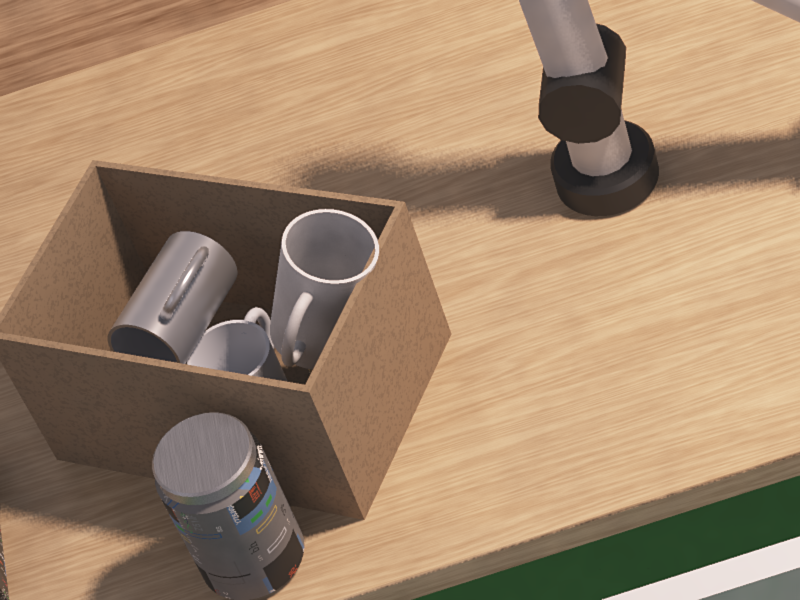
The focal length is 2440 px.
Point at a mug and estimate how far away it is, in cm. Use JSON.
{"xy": [175, 299], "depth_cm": 197.4}
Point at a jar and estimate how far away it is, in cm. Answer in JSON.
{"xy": [227, 506], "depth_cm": 188.1}
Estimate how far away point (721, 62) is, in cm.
224.7
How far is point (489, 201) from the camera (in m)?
2.203
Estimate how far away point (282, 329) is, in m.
1.997
